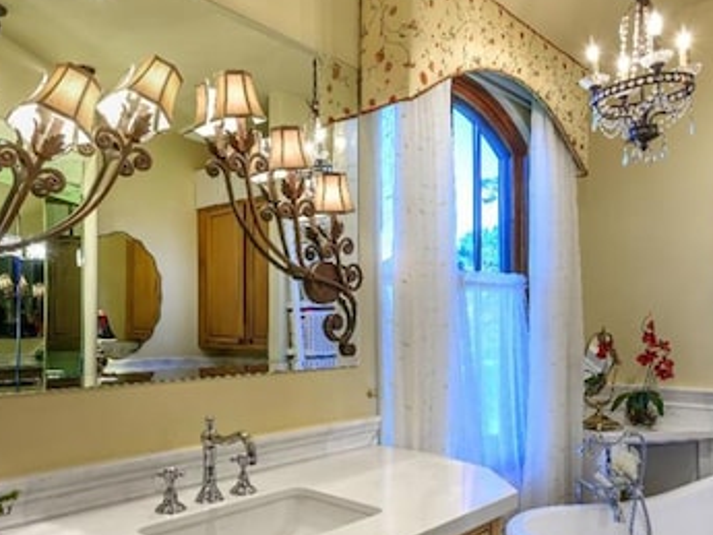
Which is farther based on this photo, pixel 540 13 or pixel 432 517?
pixel 540 13

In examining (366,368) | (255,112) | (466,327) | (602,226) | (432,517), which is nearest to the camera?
(432,517)

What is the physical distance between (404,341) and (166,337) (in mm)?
896

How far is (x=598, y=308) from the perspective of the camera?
3600mm

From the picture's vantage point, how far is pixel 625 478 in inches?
97.9

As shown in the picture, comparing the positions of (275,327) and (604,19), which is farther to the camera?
(604,19)

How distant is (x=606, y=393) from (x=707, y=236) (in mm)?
971

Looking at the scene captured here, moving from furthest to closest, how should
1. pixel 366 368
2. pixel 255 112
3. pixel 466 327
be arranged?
pixel 466 327 > pixel 366 368 > pixel 255 112

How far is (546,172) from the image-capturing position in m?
3.00

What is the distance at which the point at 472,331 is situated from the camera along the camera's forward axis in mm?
2755

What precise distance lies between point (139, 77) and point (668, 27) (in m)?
3.00

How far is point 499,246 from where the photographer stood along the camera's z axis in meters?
3.24

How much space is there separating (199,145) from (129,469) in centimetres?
88

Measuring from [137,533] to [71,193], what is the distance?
787 mm

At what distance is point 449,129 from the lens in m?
2.42

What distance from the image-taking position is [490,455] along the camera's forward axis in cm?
275

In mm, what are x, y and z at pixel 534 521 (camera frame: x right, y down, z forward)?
(662, 956, 2289)

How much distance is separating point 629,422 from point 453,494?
6.27 ft

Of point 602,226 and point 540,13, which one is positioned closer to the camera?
point 540,13

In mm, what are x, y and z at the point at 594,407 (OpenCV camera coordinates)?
(1266, 760, 3327)

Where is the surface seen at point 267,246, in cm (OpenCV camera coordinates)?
(-28, -6, 192)

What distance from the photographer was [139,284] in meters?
1.61

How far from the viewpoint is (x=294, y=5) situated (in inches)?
81.3
